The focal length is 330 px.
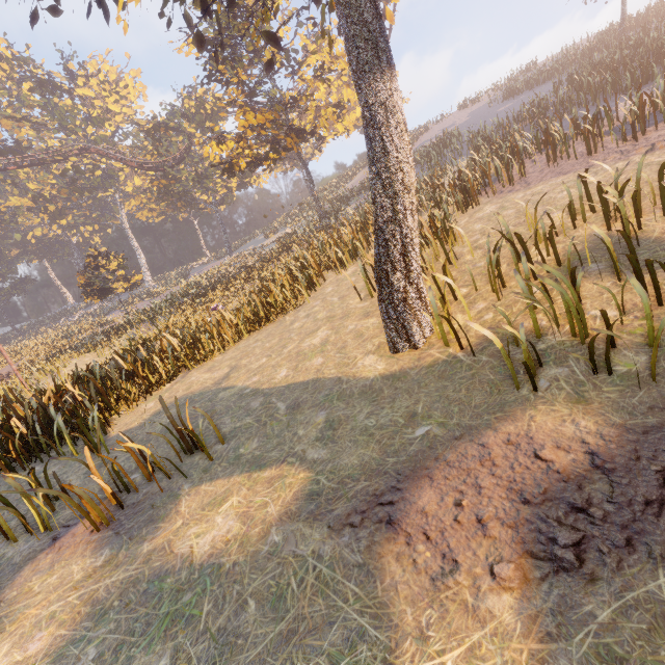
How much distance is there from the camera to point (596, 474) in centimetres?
274

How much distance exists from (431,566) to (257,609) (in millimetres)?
1532

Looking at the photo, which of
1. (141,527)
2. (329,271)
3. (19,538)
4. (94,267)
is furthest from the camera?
(94,267)

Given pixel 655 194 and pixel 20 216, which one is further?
pixel 20 216

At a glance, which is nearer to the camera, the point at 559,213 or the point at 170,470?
the point at 170,470

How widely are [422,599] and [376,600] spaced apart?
355mm

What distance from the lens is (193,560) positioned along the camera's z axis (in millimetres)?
3600

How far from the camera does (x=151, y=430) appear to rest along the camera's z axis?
24.0 ft

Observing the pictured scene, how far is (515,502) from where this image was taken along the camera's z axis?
282cm

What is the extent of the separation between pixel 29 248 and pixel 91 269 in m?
51.2

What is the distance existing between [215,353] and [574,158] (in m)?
13.4

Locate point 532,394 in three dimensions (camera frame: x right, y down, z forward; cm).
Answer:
(225, 70, 375)

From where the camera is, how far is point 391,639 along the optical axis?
230cm

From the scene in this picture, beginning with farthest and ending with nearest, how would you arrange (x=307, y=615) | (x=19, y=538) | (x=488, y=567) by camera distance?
1. (x=19, y=538)
2. (x=307, y=615)
3. (x=488, y=567)

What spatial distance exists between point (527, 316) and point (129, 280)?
127 feet

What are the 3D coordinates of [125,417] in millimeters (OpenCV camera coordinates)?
(-5343, 2183, 8570)

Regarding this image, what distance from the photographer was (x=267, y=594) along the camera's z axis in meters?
2.93

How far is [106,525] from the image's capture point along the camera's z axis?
185 inches

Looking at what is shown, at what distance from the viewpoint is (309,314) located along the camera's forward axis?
1026cm

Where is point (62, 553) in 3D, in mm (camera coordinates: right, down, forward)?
(-3618, 2962, 4461)

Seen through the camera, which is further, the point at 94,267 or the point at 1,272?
the point at 1,272

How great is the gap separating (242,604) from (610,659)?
264 cm

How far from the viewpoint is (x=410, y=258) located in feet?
17.0
